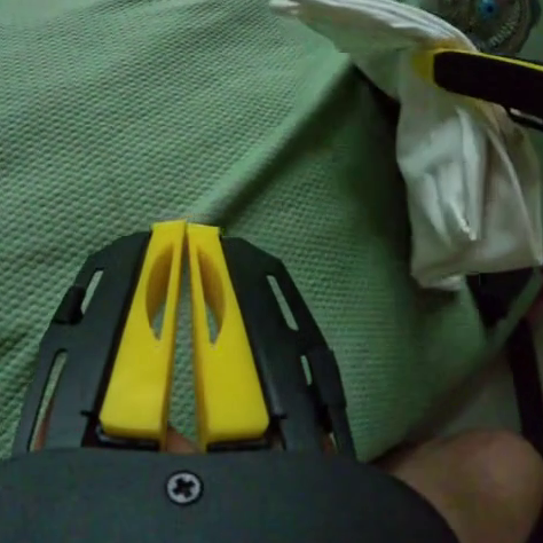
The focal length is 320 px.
Please determine whether the surface at (380, 445) is closer to the camera than the surface at (438, 293).
A) Yes
B) No
A
Guess how far the surface at (89, 94) is from the lens.
A) 23 centimetres
B) 79 centimetres
C) 42 centimetres
A
Tell me which of the surface at (163, 193) and the surface at (331, 266) is more distant from the lens.
A) the surface at (331, 266)
B) the surface at (163, 193)
A
